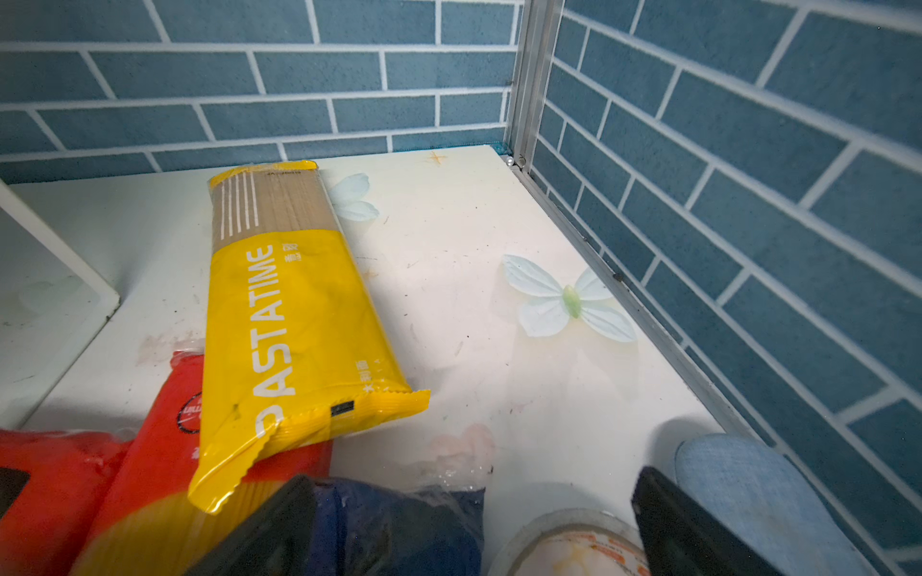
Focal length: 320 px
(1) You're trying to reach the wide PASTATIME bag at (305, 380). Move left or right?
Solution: Left.
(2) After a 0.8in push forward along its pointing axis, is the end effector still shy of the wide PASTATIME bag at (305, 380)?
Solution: Yep.
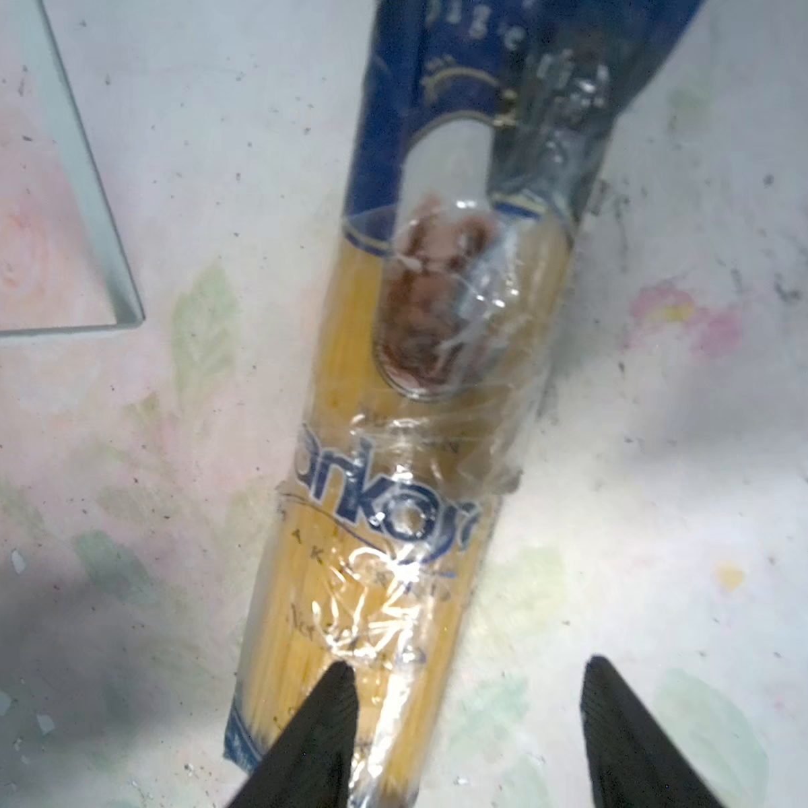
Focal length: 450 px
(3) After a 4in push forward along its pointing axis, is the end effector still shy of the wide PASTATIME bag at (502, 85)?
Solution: Nope.
